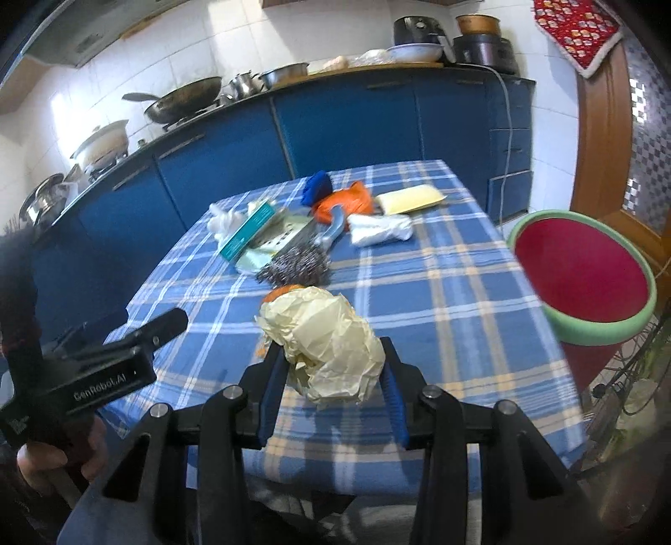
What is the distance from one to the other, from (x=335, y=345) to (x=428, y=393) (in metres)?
0.041

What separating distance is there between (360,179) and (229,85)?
0.939 metres

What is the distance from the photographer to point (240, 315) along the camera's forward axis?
0.255 metres

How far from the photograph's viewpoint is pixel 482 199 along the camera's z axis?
1024mm

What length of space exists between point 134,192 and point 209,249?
0.493 metres

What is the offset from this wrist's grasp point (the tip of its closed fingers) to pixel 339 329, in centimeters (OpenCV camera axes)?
(0.2, -1.5, -2.7)

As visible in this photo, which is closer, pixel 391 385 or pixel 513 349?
pixel 391 385

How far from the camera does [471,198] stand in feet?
1.068

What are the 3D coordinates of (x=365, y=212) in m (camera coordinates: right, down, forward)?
(0.043, -0.085, 0.327)

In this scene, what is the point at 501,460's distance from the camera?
4.5 cm

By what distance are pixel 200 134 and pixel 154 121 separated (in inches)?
13.64

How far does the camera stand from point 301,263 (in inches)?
9.49

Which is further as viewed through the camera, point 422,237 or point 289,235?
point 289,235

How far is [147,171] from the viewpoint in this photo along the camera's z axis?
1.877ft

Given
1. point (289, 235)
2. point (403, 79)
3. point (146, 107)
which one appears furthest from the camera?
point (146, 107)

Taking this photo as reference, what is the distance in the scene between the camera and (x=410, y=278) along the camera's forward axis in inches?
9.21

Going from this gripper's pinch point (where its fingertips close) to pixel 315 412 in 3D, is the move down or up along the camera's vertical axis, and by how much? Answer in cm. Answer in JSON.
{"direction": "down", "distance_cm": 5.6}

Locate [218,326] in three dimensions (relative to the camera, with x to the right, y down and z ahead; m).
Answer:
(-0.120, 0.052, 0.250)

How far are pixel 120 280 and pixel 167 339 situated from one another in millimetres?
895

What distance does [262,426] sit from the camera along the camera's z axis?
67mm

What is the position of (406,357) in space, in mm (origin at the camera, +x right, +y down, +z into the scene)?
(53, 58, 175)

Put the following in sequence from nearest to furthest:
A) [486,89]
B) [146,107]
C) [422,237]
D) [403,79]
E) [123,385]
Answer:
[123,385], [422,237], [403,79], [486,89], [146,107]

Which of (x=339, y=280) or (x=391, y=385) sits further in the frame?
(x=339, y=280)

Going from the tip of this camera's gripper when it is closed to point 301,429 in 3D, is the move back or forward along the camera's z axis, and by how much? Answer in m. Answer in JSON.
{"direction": "forward", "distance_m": 0.021}

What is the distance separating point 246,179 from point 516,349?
30.05 inches

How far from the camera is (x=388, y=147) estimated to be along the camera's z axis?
770mm

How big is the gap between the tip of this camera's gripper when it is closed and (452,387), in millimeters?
88
